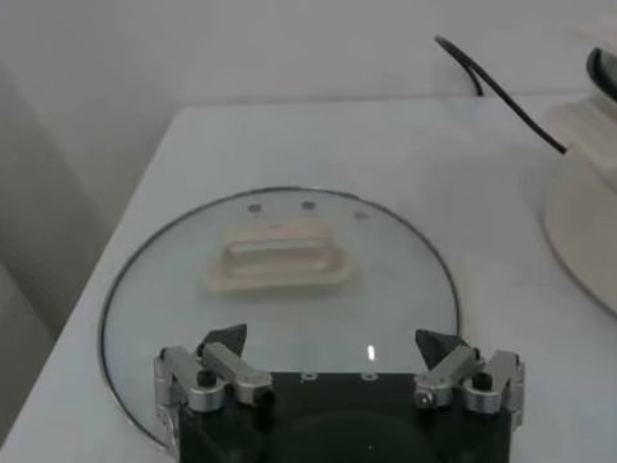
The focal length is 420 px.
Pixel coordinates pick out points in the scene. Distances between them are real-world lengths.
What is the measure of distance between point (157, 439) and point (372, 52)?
537mm

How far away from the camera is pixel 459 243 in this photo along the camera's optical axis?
0.389 meters

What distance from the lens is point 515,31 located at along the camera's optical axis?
57.6 centimetres

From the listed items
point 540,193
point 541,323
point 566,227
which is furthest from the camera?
point 540,193

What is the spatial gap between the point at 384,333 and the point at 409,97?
436 mm

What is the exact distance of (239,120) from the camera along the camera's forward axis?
0.586 metres

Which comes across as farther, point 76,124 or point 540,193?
point 76,124

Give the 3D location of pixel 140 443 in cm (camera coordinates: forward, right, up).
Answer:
(25.9, -10.5, -13.2)

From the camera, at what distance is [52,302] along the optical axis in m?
0.870

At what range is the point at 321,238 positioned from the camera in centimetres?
30.7

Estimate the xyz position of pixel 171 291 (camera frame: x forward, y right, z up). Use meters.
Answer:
(0.346, -0.114, -0.050)

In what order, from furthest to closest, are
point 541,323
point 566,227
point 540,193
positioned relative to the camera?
point 540,193
point 566,227
point 541,323

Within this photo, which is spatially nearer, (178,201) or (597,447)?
(597,447)

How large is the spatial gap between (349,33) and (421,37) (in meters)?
0.101

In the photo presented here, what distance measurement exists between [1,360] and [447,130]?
724mm

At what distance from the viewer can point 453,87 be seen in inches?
24.64

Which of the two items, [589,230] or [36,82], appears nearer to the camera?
[589,230]

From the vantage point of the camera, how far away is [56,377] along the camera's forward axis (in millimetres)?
297

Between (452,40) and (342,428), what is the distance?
59.0cm

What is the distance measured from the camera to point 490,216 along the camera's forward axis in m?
0.418

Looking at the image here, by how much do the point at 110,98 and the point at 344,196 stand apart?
0.402 meters

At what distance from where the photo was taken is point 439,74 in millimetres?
612

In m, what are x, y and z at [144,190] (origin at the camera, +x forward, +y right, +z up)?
(0.468, -0.183, 0.046)
